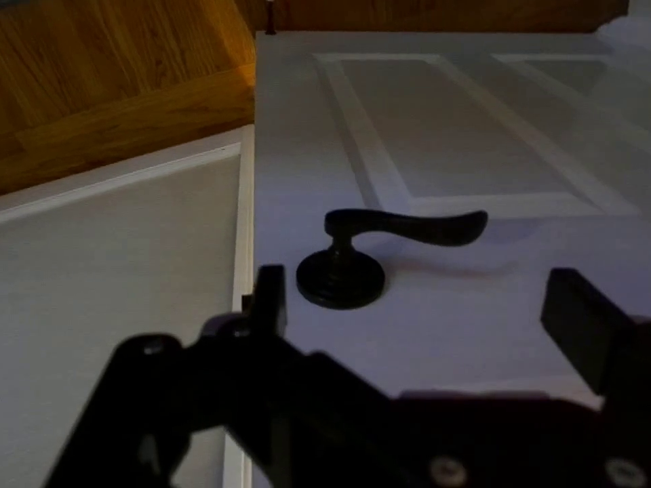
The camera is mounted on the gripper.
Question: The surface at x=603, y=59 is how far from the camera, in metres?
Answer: 1.075

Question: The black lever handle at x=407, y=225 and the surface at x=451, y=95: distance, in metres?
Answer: 0.537

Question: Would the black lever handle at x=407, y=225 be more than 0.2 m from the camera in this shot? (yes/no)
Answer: yes

